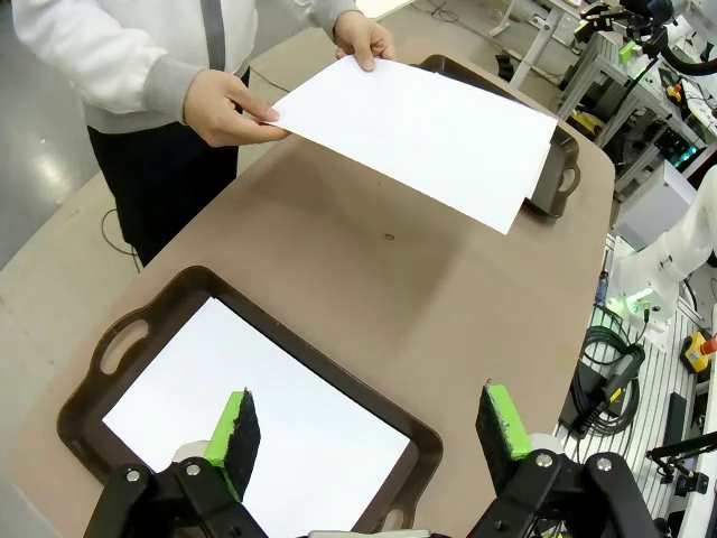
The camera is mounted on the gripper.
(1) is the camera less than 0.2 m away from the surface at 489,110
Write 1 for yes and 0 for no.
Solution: 0
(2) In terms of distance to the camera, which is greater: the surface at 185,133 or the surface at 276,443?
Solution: I'd go with the surface at 185,133.
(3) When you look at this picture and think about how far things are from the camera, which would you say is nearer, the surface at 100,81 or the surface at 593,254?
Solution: The surface at 100,81, by the look of it.
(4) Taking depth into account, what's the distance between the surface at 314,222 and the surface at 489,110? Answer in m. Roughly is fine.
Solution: They're about 0.29 m apart.
